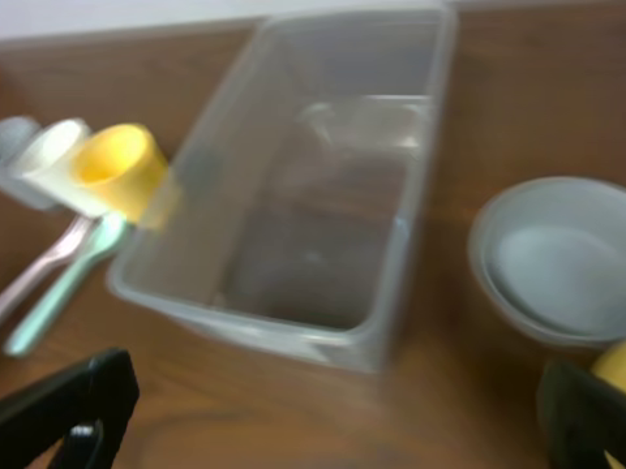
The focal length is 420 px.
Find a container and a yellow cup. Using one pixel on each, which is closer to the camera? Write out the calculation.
Container: pixel (577, 248), depth ≈ 31.1 cm
Yellow cup: pixel (119, 163), depth ≈ 42.0 cm
Compare the depths: 31.1 < 42.0
Closer: container
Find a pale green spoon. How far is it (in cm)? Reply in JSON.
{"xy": [114, 227], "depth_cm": 44.1}
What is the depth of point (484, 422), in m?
0.263
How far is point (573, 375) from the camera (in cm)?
8.1
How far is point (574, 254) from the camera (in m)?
0.309
